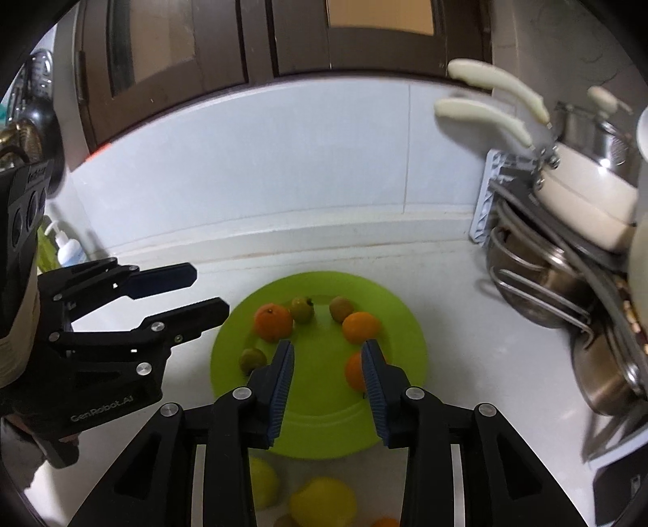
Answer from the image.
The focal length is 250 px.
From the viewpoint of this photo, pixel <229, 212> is 13.8 in away.
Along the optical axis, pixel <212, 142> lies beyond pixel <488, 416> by 8.5 in.
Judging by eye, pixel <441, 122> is 10.5 in from the camera.
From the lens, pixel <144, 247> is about 14.6 in away.
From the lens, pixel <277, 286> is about 12.1 in away.
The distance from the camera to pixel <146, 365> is 3.1 in.
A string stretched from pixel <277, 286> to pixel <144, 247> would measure 11.5 in.
